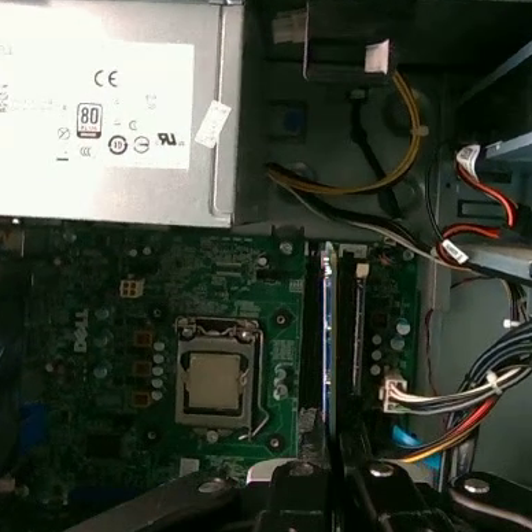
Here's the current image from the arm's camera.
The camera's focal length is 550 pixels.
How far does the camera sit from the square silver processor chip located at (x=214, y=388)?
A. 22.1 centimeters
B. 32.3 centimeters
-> B
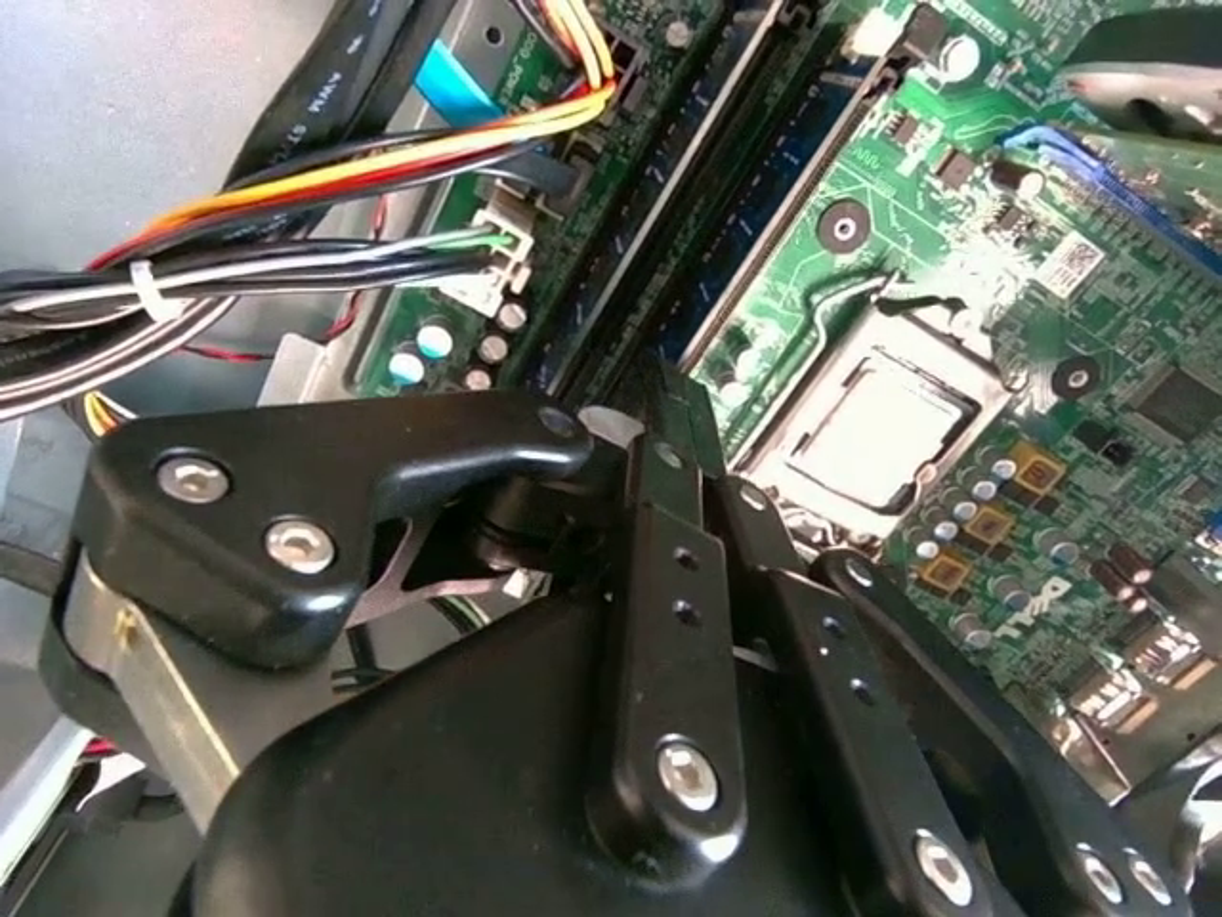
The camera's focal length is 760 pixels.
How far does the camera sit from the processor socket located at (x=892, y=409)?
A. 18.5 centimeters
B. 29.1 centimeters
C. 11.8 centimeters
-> A
